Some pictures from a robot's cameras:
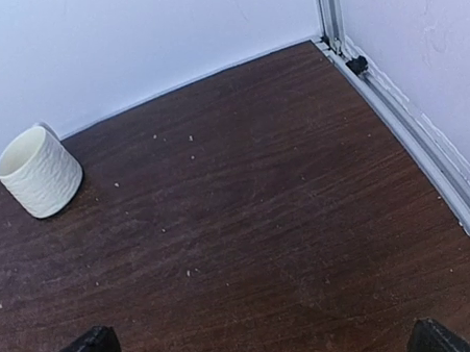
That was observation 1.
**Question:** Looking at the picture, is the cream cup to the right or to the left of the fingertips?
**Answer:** left

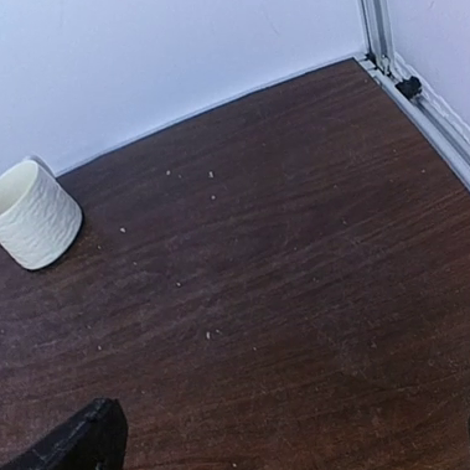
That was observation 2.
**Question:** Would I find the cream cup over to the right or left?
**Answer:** left

